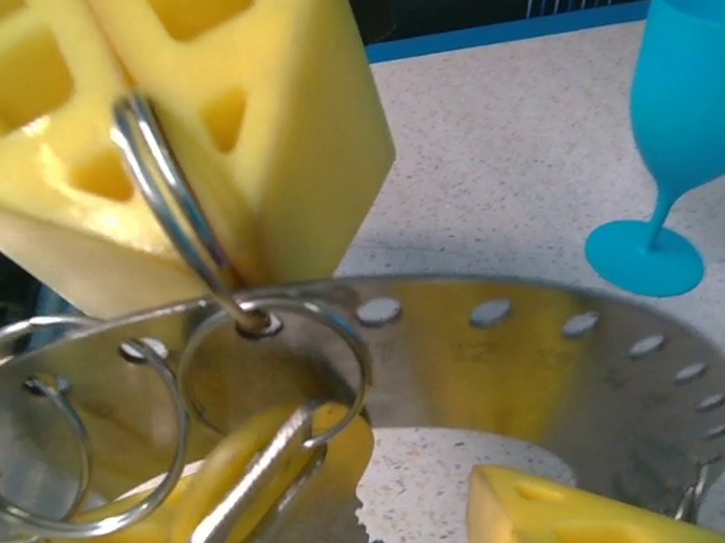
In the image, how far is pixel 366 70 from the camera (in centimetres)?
6.5

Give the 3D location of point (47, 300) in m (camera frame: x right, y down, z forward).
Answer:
(-0.216, 0.020, 0.375)

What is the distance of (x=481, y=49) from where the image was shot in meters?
0.63

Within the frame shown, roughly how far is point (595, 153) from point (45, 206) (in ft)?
1.60

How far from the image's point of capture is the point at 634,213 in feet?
1.36

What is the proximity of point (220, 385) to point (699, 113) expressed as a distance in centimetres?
28.8

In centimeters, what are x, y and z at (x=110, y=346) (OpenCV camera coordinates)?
(-2.8, 0.8, 6.0)

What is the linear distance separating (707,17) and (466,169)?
197 mm

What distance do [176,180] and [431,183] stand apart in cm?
41.5

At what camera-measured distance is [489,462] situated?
0.921 feet

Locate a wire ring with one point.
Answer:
(168, 196)

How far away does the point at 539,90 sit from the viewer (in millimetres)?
556

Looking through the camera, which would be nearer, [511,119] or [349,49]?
[349,49]

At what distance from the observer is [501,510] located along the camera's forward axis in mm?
73

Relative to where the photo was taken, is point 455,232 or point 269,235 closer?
point 269,235

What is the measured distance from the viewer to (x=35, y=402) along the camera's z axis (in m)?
0.06

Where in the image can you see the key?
[268,510]

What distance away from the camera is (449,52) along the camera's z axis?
24.82 inches

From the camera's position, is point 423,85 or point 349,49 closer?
point 349,49

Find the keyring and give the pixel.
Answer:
[532,353]
